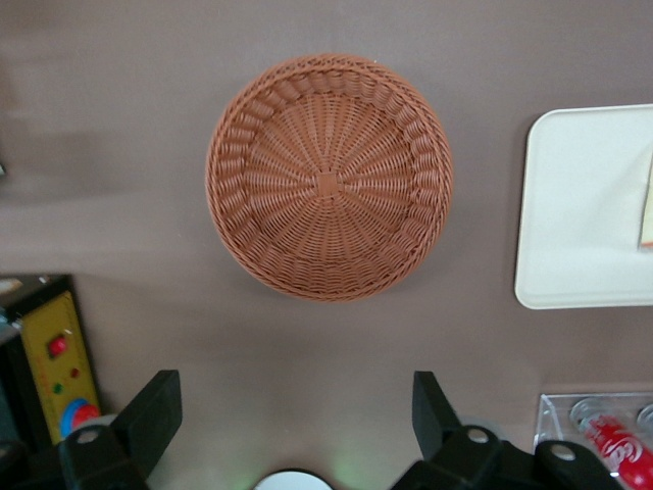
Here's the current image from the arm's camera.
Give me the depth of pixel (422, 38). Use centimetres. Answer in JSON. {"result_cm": 46.9}
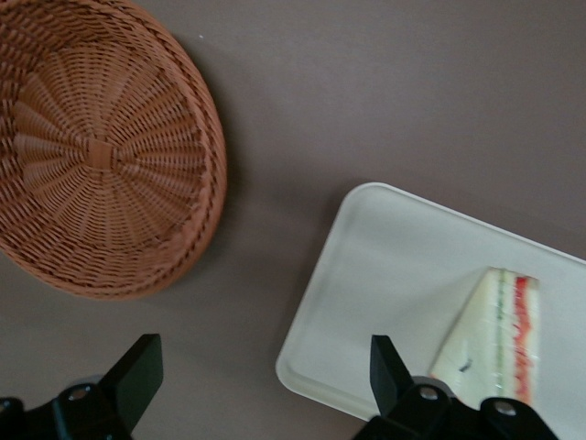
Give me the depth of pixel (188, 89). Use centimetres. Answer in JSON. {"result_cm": 29.5}
